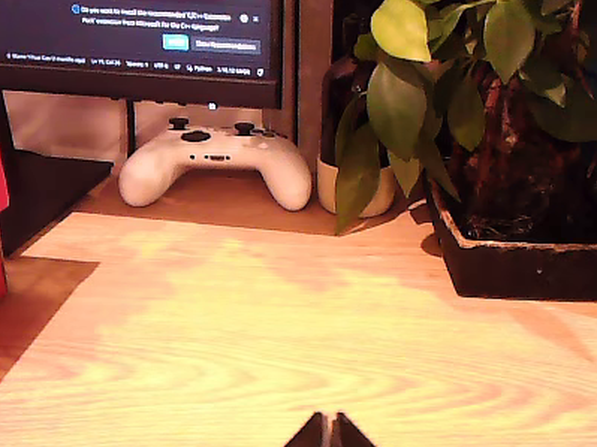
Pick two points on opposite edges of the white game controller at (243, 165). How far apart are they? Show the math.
Physical size ≈ 15.2 cm
Endpoints: (126, 162), (307, 167)
Size in pixels = √((307 − 126)² + (167 − 162)²) = 181 px
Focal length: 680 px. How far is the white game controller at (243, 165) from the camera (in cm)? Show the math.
Distance from the camera = focal length × physical size / size in pixels = 680 × 15.2 / 181 = 57.1 cm
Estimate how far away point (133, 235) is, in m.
0.532
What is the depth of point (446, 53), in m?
0.411
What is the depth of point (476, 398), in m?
0.369
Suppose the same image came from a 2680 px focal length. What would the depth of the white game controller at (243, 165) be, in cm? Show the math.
Distance from the camera = focal length × physical size / size in pixels = 2680 × 15.2 / 181 = 225.1 cm
